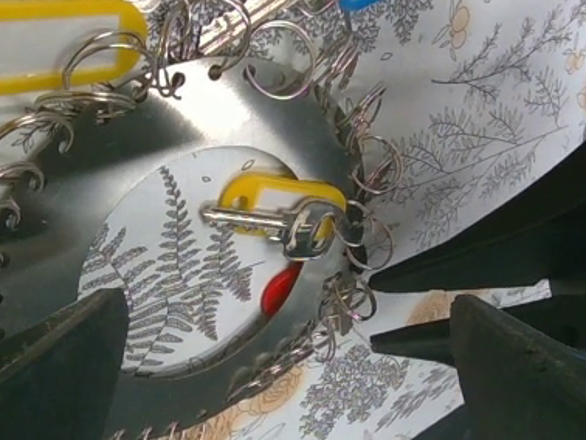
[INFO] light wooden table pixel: No light wooden table visible
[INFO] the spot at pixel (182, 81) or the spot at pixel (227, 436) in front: spot at pixel (182, 81)
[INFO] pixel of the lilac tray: No lilac tray in this image
